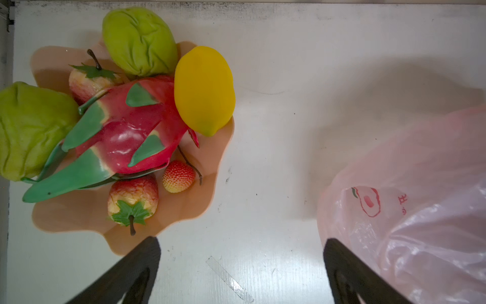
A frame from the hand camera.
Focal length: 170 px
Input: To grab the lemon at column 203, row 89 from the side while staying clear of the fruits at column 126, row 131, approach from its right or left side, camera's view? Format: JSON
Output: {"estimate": "right"}
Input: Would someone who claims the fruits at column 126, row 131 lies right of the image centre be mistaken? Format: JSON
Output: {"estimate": "yes"}
